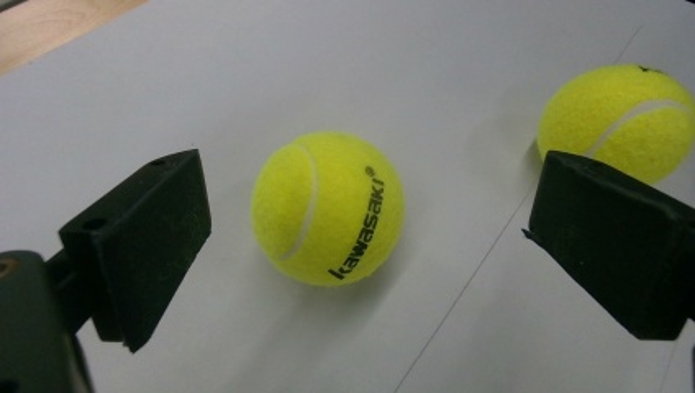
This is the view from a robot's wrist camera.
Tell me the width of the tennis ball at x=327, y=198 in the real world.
6.0 cm
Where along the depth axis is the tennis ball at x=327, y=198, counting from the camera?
12.7 cm
